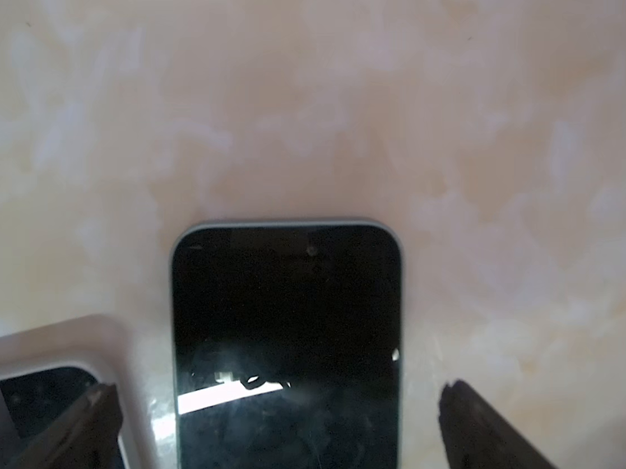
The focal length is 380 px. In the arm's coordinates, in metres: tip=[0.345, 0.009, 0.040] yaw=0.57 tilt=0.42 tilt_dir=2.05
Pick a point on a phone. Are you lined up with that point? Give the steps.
Phone: at (286, 295)
Spot straight below the gripper: (275, 353)
Offset right in the picture ≈ 0.003 m
Offset up in the picture ≈ 0.019 m
Picture right, in the arm's axes = (cos(yaw), sin(yaw)) = (cos(0.57), sin(0.57)) = (0.842, 0.540)
Picture up, in the arm's axes = (-sin(yaw), cos(yaw)) = (-0.540, 0.842)
Move = offset right × picture right + offset up × picture up = 0.003 × (0.842, 0.540) + 0.019 × (-0.540, 0.842) = (-0.008, 0.018) m
Goal = tip + move = (0.345, 0.009) + (-0.008, 0.018) = (0.337, 0.027) m
Length of the move = √((-0.008)² + 0.018²) = 0.01970 m
Lined up (within 0.02 m)? 0.01970 < 0.02, so yes
